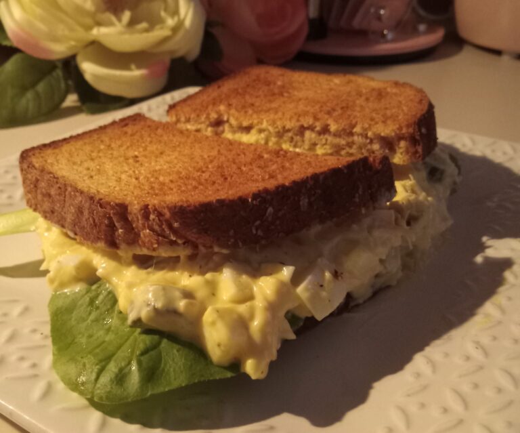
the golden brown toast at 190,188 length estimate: 10.8 centimeters.
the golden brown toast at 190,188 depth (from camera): 27.6 centimeters.
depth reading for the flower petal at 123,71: 43.5 centimeters.
